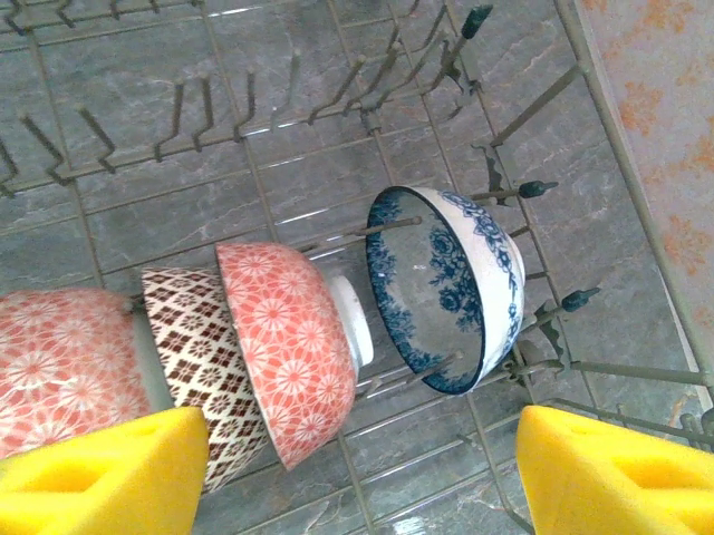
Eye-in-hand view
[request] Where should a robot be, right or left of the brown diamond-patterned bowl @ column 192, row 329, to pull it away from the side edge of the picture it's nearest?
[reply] Right.
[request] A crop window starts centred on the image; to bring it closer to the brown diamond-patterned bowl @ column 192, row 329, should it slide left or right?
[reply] Left.
